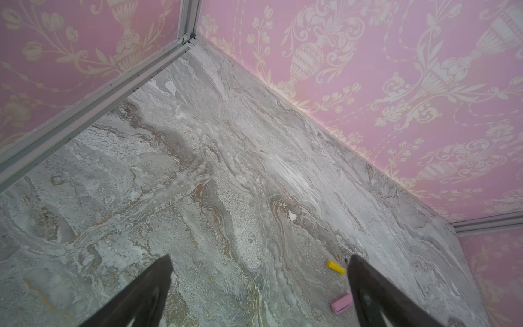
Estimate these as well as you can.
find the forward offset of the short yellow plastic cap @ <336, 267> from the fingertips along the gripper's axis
17.5 centimeters

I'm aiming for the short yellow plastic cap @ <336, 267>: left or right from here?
right

